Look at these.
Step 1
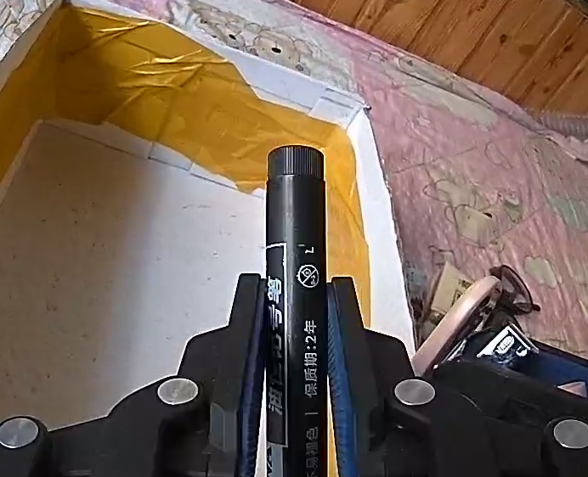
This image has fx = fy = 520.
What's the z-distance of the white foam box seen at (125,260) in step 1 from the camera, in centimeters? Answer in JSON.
{"result_cm": 33.6}
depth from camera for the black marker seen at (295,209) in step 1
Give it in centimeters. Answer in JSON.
{"result_cm": 11.9}
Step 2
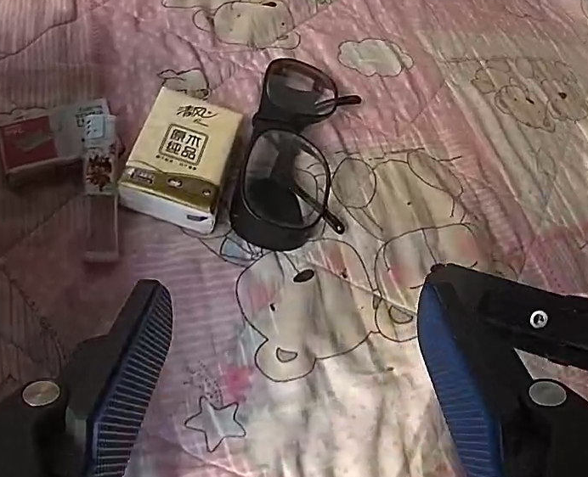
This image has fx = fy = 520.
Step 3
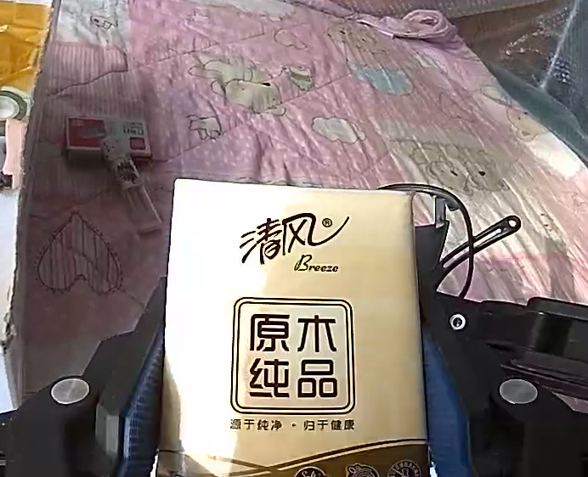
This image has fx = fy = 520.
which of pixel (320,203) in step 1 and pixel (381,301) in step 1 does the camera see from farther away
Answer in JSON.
{"result": "pixel (381,301) in step 1"}
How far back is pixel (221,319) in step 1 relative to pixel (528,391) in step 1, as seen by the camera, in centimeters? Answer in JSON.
{"result_cm": 23.4}
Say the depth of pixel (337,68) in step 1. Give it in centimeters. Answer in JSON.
{"result_cm": 62.6}
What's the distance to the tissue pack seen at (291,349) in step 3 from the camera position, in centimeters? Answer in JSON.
{"result_cm": 9.6}
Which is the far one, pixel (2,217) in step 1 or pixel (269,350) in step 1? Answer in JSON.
{"result": "pixel (2,217) in step 1"}
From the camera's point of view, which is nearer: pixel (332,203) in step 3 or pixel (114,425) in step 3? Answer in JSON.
{"result": "pixel (114,425) in step 3"}
